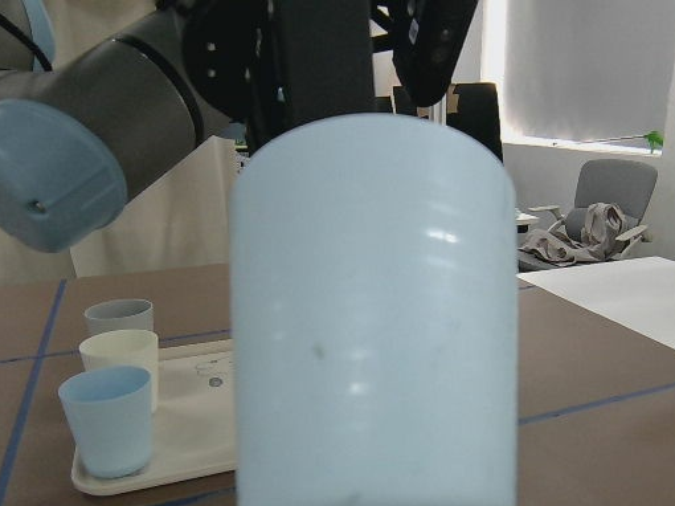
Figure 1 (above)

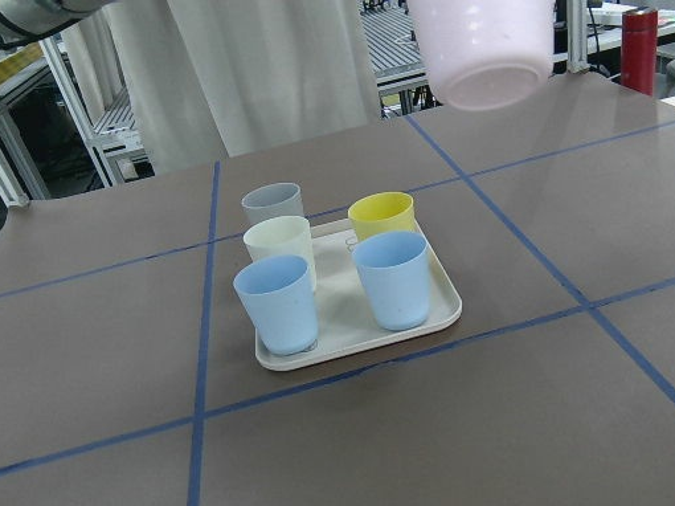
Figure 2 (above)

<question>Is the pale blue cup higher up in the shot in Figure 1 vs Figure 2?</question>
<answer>no</answer>
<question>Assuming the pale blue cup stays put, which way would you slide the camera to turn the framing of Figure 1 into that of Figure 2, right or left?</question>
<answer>left</answer>
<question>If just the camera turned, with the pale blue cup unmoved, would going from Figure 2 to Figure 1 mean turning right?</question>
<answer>yes</answer>
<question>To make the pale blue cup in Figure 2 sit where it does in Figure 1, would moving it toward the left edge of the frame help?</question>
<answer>yes</answer>
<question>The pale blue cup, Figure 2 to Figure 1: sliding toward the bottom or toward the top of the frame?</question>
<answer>toward the bottom</answer>
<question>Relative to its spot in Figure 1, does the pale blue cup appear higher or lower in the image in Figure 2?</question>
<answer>higher</answer>
